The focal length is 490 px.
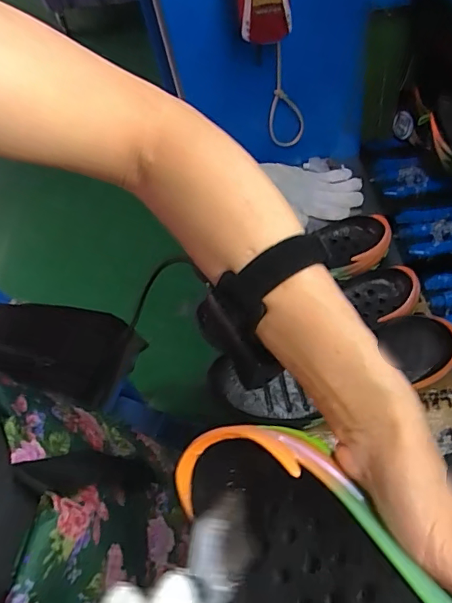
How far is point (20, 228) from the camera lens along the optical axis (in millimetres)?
1627

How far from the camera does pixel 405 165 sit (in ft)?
2.772

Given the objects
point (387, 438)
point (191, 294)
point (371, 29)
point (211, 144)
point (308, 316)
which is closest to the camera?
point (387, 438)

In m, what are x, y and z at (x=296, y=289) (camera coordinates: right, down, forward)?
(0.040, -0.007, 0.264)

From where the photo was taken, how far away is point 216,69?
0.753 m

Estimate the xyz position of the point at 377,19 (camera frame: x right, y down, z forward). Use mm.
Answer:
(226, -420, 684)

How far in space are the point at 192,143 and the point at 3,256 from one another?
1.510 meters

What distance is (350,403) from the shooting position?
0.248 meters

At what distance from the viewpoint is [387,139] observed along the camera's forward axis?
880 millimetres

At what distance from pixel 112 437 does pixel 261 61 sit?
54.5 centimetres

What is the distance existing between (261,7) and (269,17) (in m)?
0.018

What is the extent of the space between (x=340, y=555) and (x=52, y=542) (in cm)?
16.9

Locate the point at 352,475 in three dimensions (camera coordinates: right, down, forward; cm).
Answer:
(6.6, 8.9, 24.6)

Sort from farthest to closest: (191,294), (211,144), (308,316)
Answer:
(191,294), (211,144), (308,316)

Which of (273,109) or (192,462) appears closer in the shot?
(192,462)

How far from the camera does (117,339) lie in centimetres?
90.7

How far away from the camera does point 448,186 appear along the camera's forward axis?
803mm

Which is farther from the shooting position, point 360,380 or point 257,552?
point 257,552

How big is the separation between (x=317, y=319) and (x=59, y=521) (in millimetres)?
197

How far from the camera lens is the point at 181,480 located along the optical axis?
28.2 centimetres

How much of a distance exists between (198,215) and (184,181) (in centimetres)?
2.1

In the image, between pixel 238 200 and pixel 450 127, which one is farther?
pixel 450 127

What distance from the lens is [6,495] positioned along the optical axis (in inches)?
12.10
